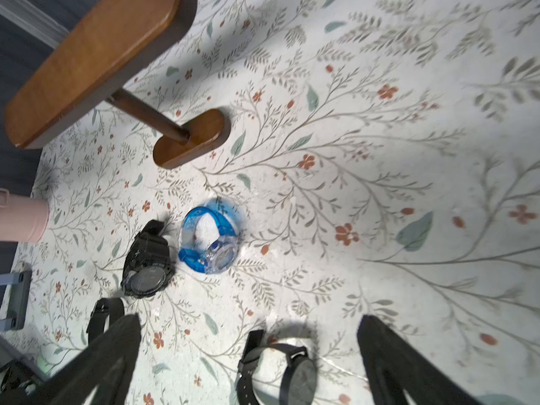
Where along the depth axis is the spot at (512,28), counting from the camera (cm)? Roughly 18.7 centimeters.
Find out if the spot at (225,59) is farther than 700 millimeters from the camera no
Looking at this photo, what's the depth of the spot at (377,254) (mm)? Depth: 195 millimeters.
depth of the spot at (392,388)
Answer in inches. Close to 3.3 inches.
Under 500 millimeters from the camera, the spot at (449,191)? yes
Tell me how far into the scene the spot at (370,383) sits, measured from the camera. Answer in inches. 3.6 inches.
